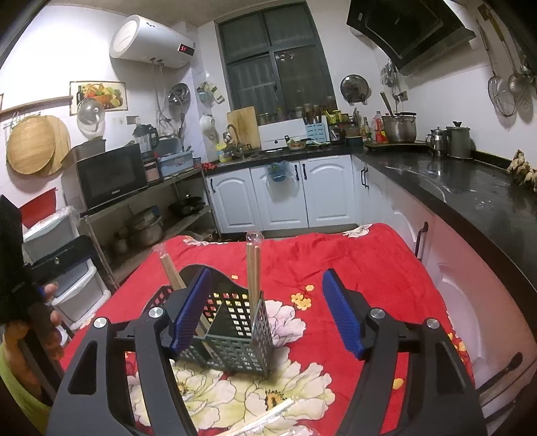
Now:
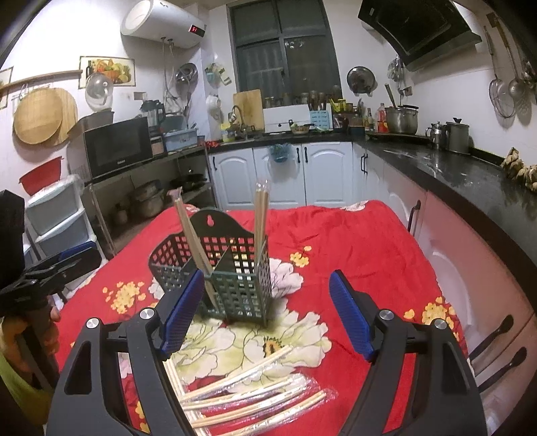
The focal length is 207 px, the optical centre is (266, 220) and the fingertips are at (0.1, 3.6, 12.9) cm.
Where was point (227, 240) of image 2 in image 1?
[221, 296]
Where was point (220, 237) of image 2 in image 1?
[213, 292]
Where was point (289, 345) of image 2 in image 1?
[291, 398]
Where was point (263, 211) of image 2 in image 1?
[256, 266]
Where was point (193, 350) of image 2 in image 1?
[195, 402]
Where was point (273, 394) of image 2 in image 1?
out of view
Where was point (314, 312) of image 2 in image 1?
[318, 362]
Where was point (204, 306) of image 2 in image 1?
[202, 359]
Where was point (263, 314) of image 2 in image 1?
[264, 367]
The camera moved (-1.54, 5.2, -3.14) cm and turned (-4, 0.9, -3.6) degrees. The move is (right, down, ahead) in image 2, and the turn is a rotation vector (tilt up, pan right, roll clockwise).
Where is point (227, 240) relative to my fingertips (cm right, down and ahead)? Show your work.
In image 1: (221, 296)
Lens distortion: too large to triangulate
Depth by eye ~ 31.1 cm
Right of the camera ~ -6.0 cm
Down from the camera ~ 3.2 cm
From the fingertips = (right, down, depth) - fingertips = (-6.0, 3.2, 31.1) - (0.1, 3.6, 12.9) = (-6.1, -0.4, 18.2) cm
Would closing now pinch that exact spot? no
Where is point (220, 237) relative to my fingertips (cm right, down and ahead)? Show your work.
In image 1: (213, 292)
Lens distortion: too large to triangulate
Depth by eye ~ 31.1 cm
Right of the camera ~ -7.1 cm
Down from the camera ~ 2.6 cm
From the fingertips = (right, down, depth) - fingertips = (-7.1, 2.6, 31.1) - (0.1, 3.6, 12.9) = (-7.2, -1.0, 18.2) cm
Would closing now pinch that exact spot? no
